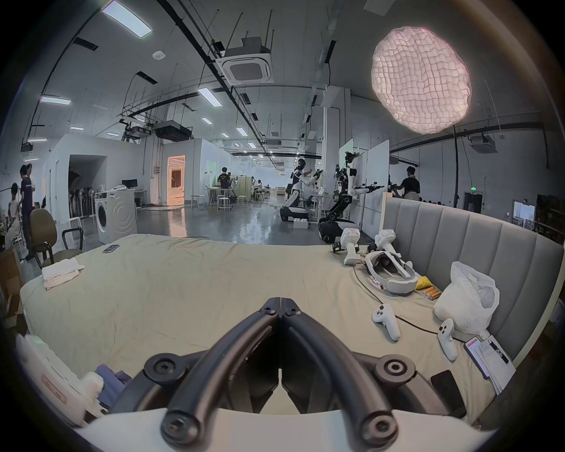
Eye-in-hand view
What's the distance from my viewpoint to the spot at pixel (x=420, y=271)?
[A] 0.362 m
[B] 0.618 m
[B]
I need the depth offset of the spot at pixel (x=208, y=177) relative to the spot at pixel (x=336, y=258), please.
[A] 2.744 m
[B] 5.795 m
[B]
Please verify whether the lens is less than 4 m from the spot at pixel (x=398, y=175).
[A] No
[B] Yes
[A]
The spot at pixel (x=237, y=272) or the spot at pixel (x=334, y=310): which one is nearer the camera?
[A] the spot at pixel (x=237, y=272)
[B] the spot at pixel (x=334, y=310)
[B]
